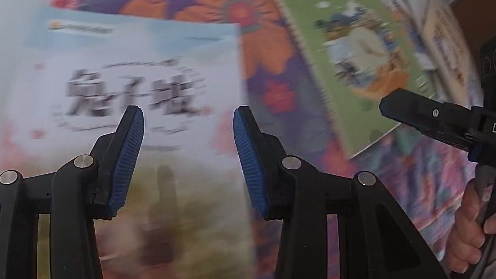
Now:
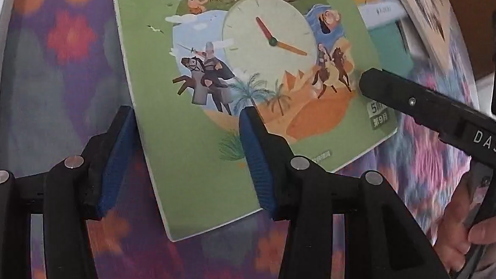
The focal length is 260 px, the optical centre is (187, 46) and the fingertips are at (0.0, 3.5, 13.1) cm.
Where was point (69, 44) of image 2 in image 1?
[280, 101]
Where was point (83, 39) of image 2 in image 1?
[288, 97]
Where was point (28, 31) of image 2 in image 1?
[252, 92]
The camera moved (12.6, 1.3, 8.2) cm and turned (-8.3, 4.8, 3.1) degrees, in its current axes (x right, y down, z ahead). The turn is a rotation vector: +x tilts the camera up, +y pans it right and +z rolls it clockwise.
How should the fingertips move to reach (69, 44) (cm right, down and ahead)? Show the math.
Same point in image 1: (280, 101)
Lens distortion: too large to triangulate
Depth by eye ≈ 13.0 cm
Right of the camera ≈ -6.4 cm
Down from the camera ≈ -0.1 cm
From the fingertips = (right, down, depth) - fingertips = (-6.4, -0.1, 13.0) - (0.0, 3.5, 13.1) = (-6.4, -3.6, -0.1) cm
If I closed now, would that point be between the fingertips? no
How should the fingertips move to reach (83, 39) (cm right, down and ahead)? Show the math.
Same point in image 1: (288, 97)
Lens distortion: too large to triangulate
Depth by eye ≈ 13.3 cm
Right of the camera ≈ -5.6 cm
Down from the camera ≈ -0.4 cm
From the fingertips = (right, down, depth) - fingertips = (-5.6, -0.4, 13.3) - (0.0, 3.5, 13.1) = (-5.6, -3.9, 0.2) cm
If I closed now, would that point be between the fingertips? no
